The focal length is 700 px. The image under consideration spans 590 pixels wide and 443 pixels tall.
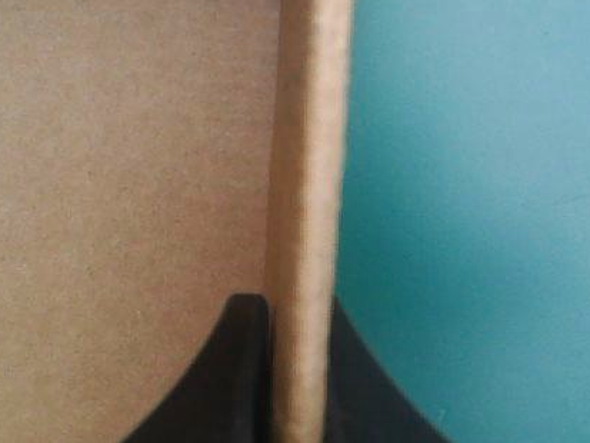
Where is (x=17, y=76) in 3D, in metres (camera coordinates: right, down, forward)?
(-0.064, -0.033, 0.160)

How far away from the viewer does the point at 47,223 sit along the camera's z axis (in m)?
0.168

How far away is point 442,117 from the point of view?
169 millimetres

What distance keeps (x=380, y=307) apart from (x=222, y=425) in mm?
99

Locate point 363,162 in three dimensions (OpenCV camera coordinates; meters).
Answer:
(0.017, -0.014, 0.172)

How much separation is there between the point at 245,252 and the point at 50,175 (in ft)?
0.162

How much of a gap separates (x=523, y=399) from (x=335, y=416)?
10.6 cm

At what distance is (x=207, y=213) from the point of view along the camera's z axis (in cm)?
16.4

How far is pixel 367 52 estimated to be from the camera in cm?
16.8

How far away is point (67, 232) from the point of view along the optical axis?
0.168 m

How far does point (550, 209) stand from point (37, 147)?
12.2cm

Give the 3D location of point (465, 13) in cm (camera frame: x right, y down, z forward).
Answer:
(4.0, -4.9, 16.5)

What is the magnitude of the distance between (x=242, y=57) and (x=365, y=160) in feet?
0.130

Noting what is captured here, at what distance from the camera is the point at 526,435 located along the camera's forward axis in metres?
0.177

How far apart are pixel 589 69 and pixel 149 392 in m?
0.130

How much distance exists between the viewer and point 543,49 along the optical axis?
6.49 inches

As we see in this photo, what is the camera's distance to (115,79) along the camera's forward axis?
15.8 cm

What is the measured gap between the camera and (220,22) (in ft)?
0.506
